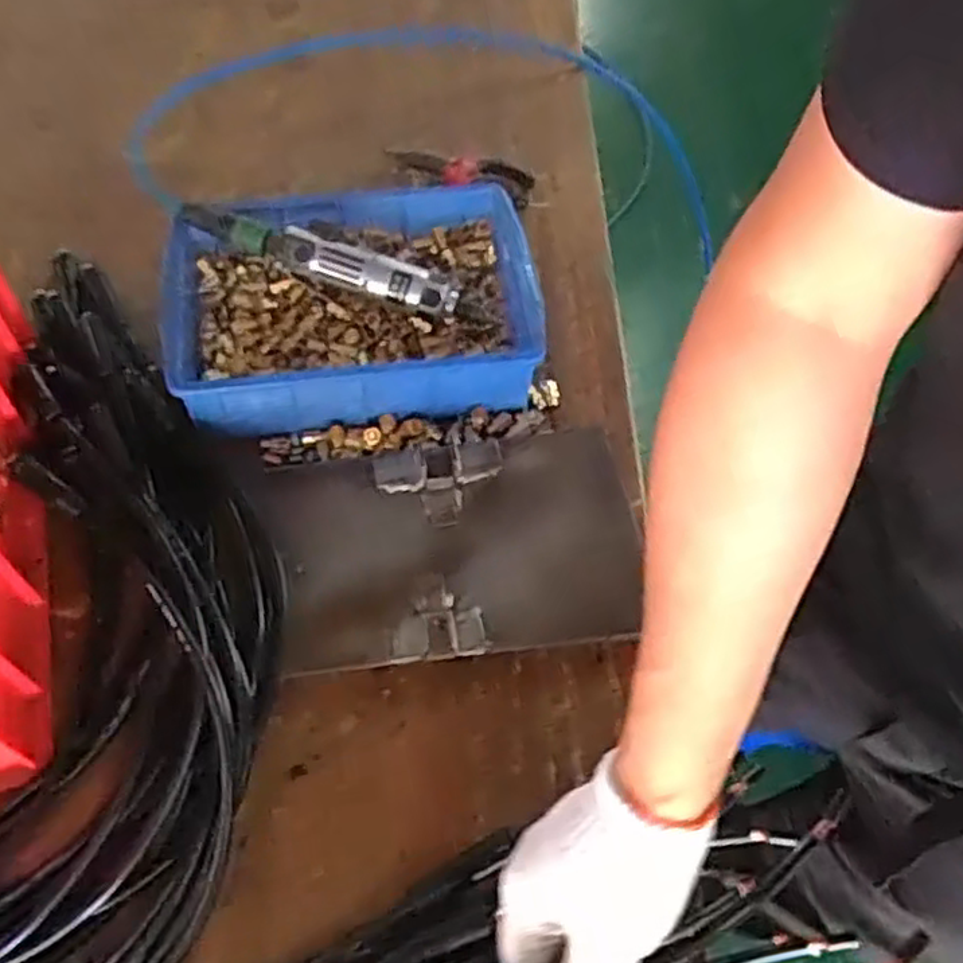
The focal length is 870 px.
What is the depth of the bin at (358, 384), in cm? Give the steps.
Opposite edges: (160, 331), (542, 289)
Actual size ≈ 32.3 cm
Apparent size = √((542 - 160)² + (331 - 289)²) = 384 px
Distance from the camera = focal length · actual size / apparent size = 870 · 32.3 / 384 = 73.2 cm
